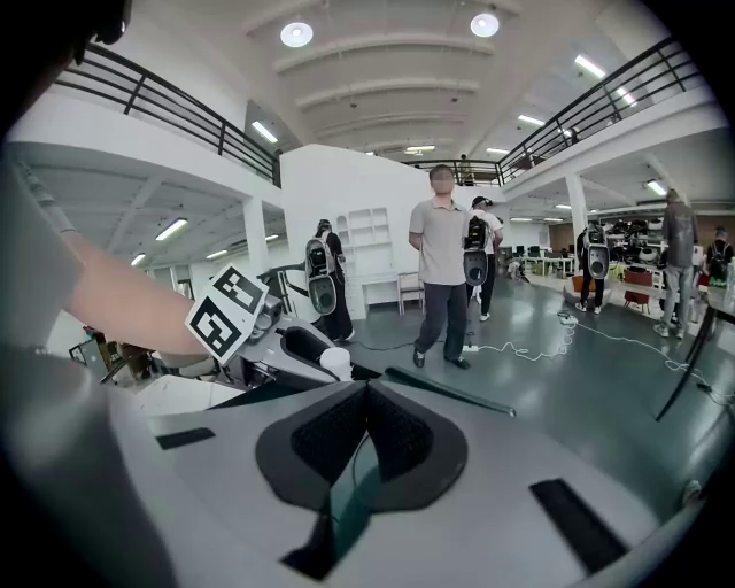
In this image, the depth of the point at <337, 376> is roughly 21 centimeters.
The point at <268, 184> appears at a camera distance of 263 centimeters.
The photo places the point at <451, 216> at a depth of 109 centimeters.
From the viewpoint of this photo, the point at <363, 298> is 291 centimeters away.
The estimated depth of the point at <308, 335> from the camera is 25 centimeters.
